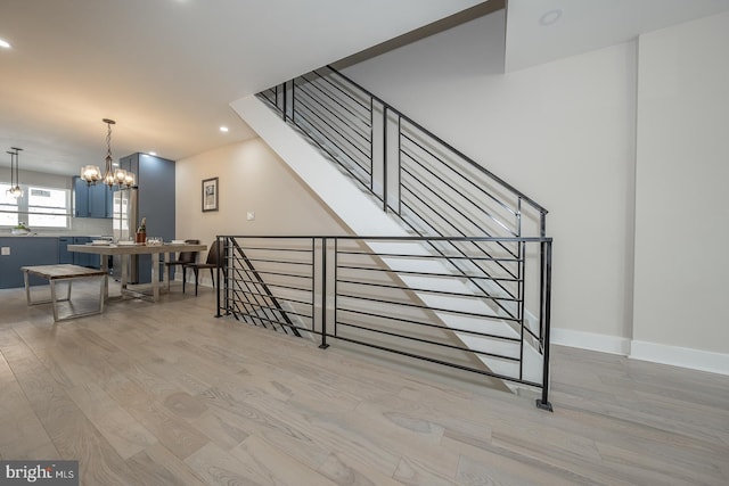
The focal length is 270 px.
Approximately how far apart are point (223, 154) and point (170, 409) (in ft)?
14.2

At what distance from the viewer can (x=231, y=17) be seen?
191 centimetres

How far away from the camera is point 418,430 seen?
1.25 meters

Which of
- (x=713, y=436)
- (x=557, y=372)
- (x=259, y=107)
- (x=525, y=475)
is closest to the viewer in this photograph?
(x=525, y=475)

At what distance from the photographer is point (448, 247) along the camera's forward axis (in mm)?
2592

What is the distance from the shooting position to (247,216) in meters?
4.36

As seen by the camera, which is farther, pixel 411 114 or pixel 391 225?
pixel 411 114

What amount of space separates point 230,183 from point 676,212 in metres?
5.29

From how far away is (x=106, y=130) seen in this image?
151 inches

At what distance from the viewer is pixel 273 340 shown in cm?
227

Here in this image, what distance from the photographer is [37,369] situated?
1.74m

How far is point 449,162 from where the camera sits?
8.84 ft

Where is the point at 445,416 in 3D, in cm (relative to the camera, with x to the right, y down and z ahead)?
(41, 87, 135)

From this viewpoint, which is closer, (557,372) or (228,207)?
(557,372)

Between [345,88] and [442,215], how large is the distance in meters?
2.03

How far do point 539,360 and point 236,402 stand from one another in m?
1.83

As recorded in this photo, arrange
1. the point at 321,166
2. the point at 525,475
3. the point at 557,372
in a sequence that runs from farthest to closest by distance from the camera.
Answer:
the point at 321,166 → the point at 557,372 → the point at 525,475

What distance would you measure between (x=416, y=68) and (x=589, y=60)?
1502mm

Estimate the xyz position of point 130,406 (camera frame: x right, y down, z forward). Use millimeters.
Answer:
(-1204, 844, 1379)

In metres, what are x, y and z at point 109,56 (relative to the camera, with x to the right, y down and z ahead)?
(-2.20, -1.61, 2.31)

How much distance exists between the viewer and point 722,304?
5.90 feet

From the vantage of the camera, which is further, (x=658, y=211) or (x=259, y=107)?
(x=259, y=107)

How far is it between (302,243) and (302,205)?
53cm
